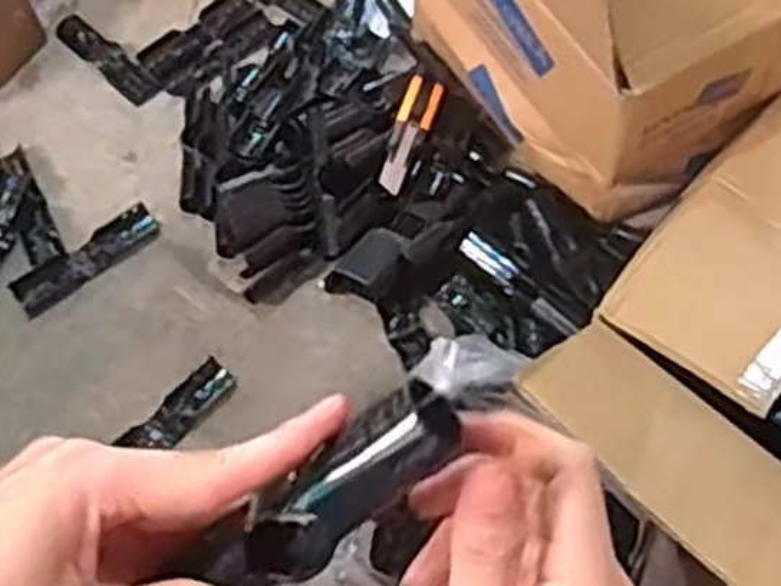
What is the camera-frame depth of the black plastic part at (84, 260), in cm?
94.0
